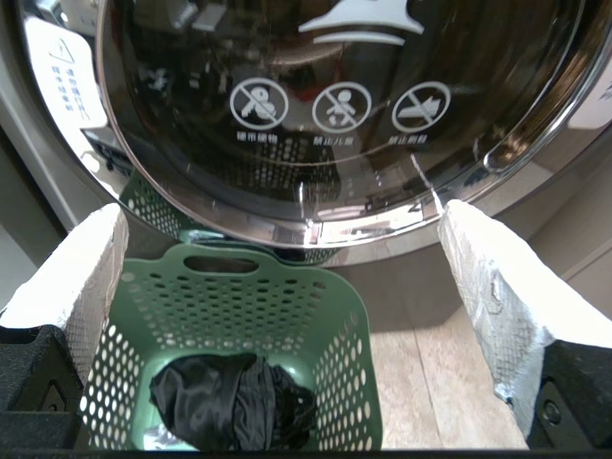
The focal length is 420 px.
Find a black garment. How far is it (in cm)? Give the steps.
Location: (233, 403)
Edges: (151, 402), (315, 402)
Span in the image = 315 - 151 = 164 px
Real span ≈ 27.5 cm
Distance from the camera = focal length × real span / span in the image = 420 × 27.5 / 164 = 70.4 cm
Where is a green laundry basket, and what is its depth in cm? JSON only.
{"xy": [281, 311], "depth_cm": 65.3}
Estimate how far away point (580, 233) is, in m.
0.556
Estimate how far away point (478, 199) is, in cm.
47.0
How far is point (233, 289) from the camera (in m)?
0.609
